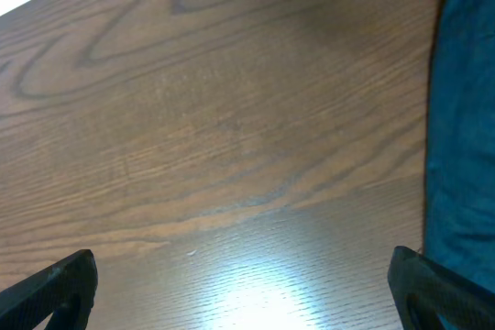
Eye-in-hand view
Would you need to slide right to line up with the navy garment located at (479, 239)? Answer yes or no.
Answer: yes
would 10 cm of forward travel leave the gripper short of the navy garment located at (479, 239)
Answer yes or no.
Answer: yes
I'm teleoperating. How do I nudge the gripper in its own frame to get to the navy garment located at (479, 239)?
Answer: 21.2 cm to the right, then 9.9 cm down, then 14.0 cm forward
